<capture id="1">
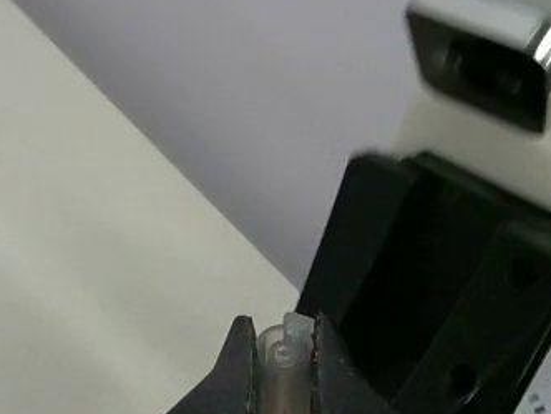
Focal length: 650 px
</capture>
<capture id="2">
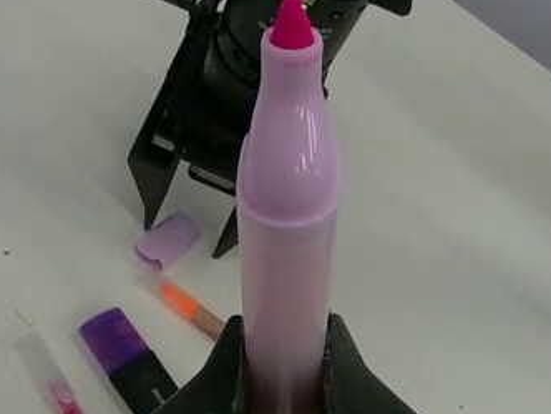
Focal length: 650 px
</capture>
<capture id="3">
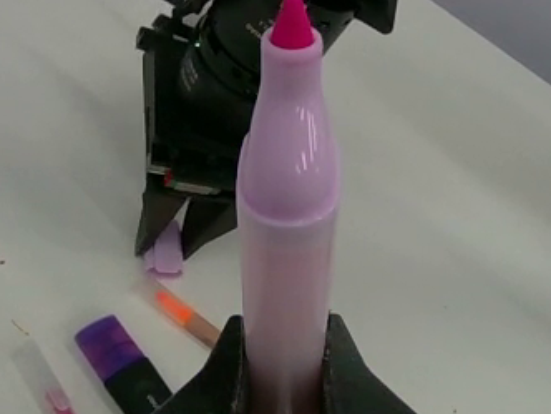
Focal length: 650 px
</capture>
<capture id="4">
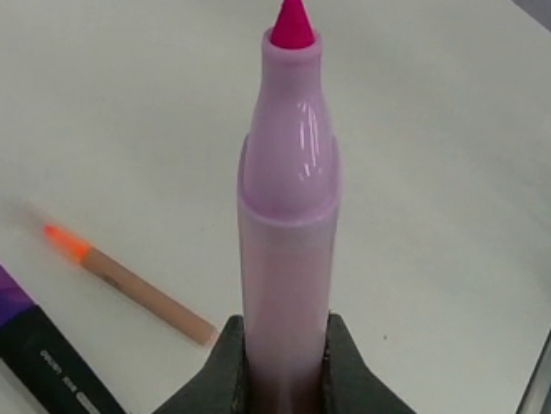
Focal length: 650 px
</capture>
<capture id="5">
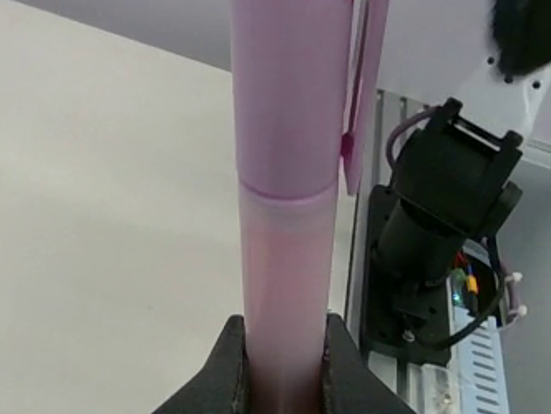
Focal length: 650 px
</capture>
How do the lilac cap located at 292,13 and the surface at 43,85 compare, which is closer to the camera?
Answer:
the lilac cap located at 292,13
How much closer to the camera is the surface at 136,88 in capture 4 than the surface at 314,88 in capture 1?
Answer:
355 millimeters
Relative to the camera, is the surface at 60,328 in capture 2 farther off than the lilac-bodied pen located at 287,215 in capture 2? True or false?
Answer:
true
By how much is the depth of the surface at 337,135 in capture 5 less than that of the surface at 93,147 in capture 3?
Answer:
374 millimeters
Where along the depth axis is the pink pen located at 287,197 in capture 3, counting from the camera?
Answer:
86 millimeters
